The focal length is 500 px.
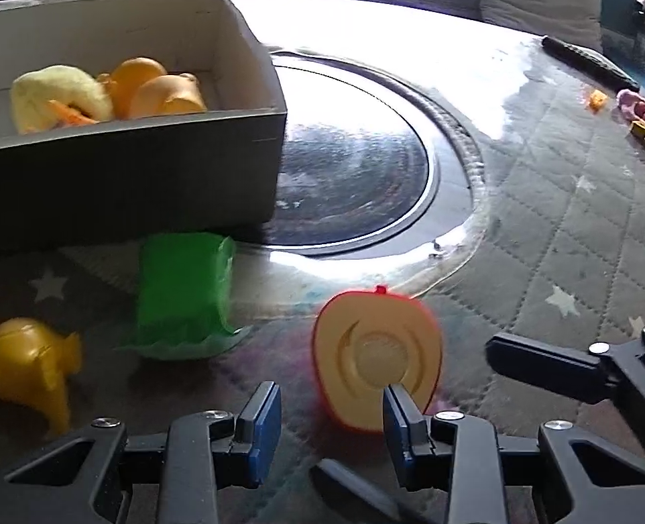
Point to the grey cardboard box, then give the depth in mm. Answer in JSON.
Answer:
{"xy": [35, 177], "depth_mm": 196}

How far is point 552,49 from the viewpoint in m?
0.64

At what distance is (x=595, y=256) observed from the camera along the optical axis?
0.31 m

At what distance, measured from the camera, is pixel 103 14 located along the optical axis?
0.31 m

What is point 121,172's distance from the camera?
0.21 m

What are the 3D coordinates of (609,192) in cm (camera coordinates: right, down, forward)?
(24.6, -6.2, 37.6)

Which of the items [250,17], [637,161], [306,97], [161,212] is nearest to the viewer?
[161,212]

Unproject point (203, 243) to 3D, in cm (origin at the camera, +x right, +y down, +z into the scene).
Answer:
(-5.3, -0.8, 21.6)

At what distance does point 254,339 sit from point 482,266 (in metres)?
0.14

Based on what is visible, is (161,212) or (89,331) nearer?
(89,331)

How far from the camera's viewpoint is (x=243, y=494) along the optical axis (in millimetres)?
171

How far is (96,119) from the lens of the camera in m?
0.25

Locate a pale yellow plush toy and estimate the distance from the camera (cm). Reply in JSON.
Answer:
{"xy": [58, 96], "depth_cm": 23.0}

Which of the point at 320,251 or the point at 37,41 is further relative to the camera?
the point at 37,41

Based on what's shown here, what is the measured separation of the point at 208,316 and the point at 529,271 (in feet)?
0.64

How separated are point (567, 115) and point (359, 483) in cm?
45.5

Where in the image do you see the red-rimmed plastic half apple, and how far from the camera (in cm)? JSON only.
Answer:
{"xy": [375, 361], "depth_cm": 19.0}

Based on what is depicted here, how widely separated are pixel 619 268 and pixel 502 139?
0.500ft

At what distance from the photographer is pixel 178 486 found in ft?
0.24

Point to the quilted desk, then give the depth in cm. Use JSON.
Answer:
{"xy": [598, 232], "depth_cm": 33.0}

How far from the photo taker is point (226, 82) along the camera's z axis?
0.34m
